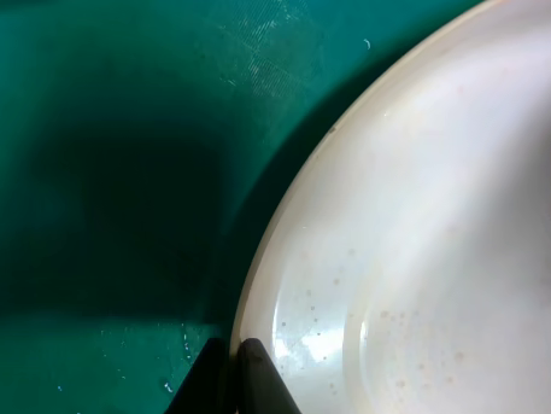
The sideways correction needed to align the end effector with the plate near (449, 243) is 61 millimetres to the right.
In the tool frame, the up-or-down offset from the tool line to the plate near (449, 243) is 19 millimetres up.
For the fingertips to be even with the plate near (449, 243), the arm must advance 23 millimetres.
